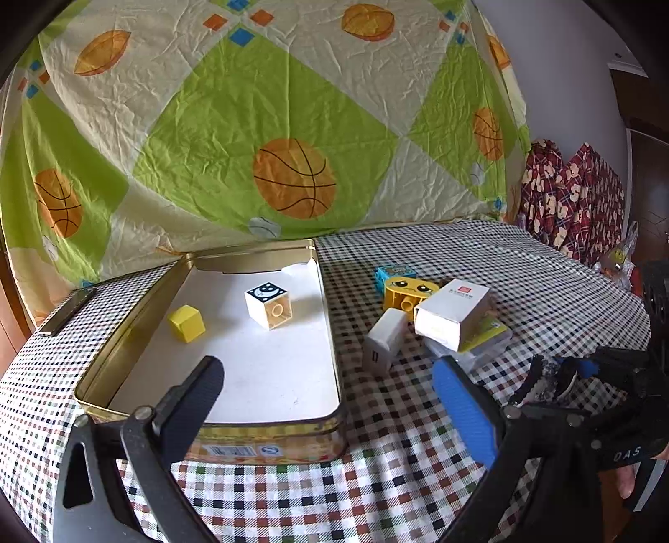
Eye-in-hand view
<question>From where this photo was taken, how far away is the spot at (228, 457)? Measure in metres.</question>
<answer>0.119m, roughly.</answer>
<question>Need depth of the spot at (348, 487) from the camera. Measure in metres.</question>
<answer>It's 0.113m away.</answer>
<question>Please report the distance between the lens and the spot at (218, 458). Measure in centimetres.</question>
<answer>About 12.0cm from the camera.</answer>
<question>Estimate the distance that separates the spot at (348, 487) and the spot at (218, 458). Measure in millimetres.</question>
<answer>Somewhere around 80mm.</answer>
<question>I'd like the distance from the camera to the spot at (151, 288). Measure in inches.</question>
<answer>Its depth is about 9.5in.</answer>
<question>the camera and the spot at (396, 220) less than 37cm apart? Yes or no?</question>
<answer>no</answer>
